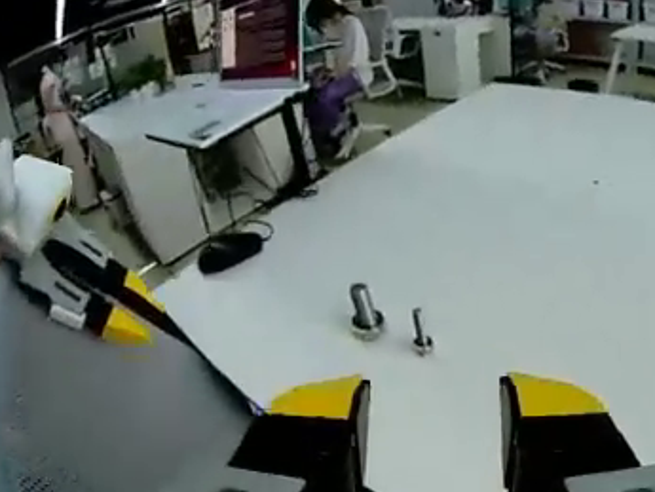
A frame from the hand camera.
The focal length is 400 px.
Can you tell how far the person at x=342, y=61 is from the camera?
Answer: 255.4 cm, roughly.
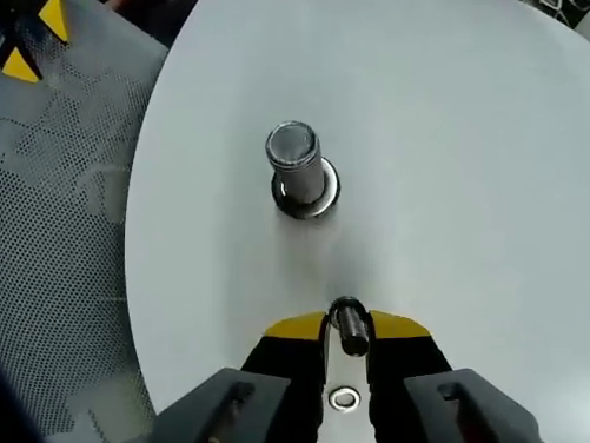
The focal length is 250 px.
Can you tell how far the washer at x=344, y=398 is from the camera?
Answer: 12.4 cm, roughly.
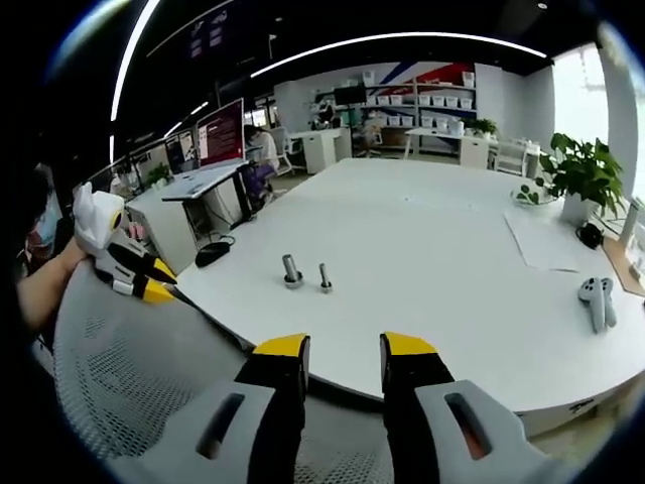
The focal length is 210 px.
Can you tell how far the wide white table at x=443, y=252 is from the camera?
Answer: 41.8 cm, roughly.
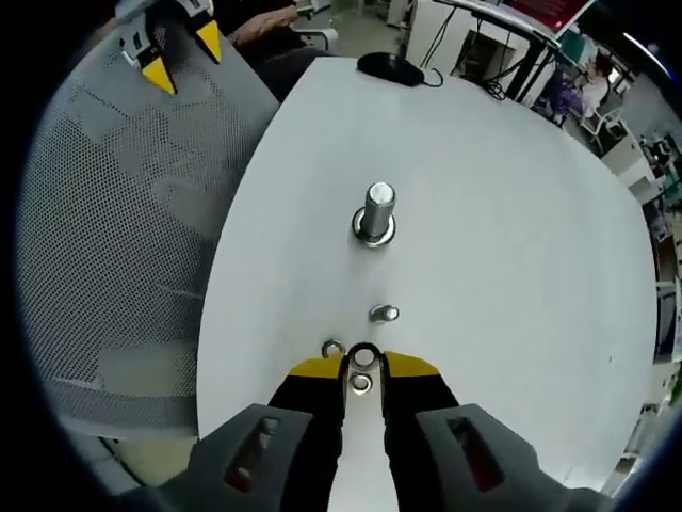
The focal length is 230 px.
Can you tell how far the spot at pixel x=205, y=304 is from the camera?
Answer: 17.8 cm, roughly.
